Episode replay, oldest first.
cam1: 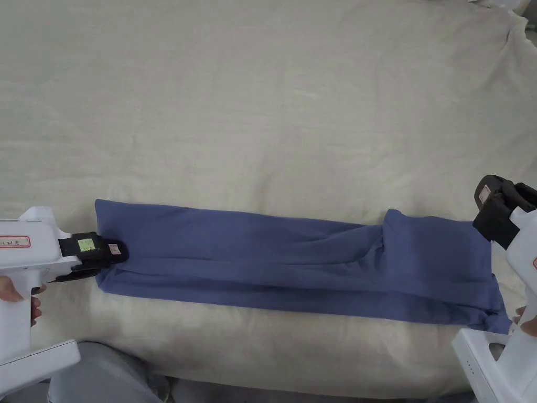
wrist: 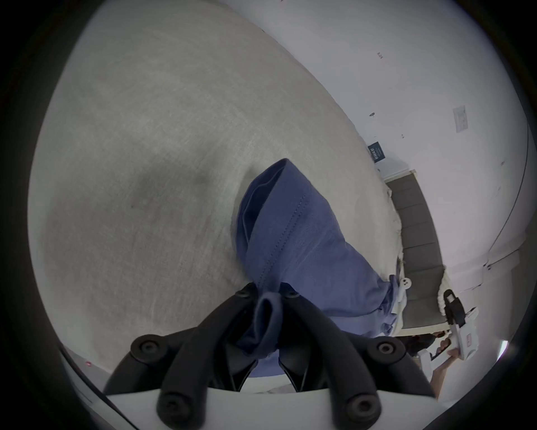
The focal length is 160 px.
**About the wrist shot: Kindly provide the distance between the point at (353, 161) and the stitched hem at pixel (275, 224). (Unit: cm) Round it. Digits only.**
41

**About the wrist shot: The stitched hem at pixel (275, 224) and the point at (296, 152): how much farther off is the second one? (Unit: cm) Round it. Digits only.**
8

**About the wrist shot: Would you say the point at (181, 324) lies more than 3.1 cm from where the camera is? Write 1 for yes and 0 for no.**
1

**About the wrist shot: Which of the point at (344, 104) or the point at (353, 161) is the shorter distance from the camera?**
point at (353, 161)

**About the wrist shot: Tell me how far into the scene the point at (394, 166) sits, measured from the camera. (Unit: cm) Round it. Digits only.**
102

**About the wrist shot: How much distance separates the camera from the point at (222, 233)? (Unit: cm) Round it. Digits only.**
10

